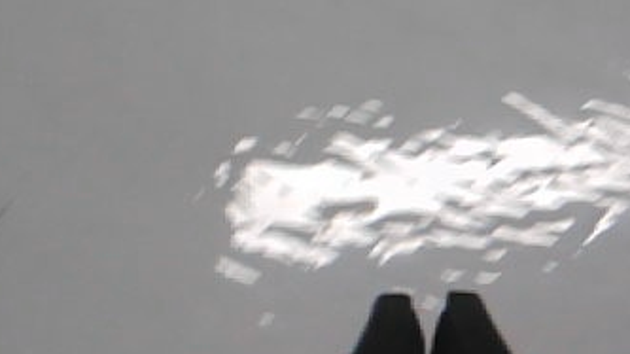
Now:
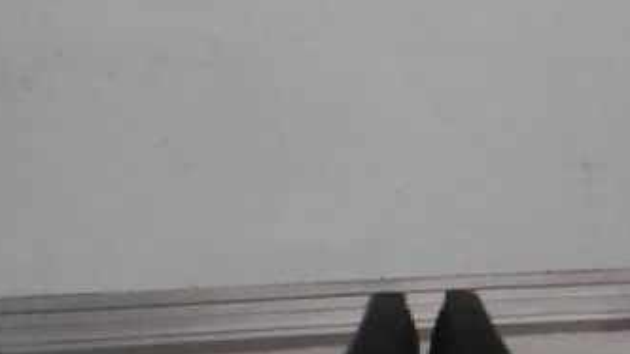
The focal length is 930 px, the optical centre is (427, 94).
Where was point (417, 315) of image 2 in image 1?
on the gripper
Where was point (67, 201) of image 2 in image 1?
out of view
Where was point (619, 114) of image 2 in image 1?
out of view
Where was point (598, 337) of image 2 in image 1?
out of view
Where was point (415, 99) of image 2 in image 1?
out of view
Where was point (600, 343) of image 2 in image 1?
out of view
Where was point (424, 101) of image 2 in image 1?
out of view
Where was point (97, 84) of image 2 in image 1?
out of view
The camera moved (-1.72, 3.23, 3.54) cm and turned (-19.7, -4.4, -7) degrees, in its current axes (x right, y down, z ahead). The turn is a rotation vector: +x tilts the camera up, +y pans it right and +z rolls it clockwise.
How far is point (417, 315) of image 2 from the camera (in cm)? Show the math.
Match in image 1: it moves with the camera, so can't triangulate
Depth: about 10.4 cm
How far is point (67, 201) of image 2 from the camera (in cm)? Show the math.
Match in image 1: out of view, so can't triangulate
Depth: about 15.5 cm
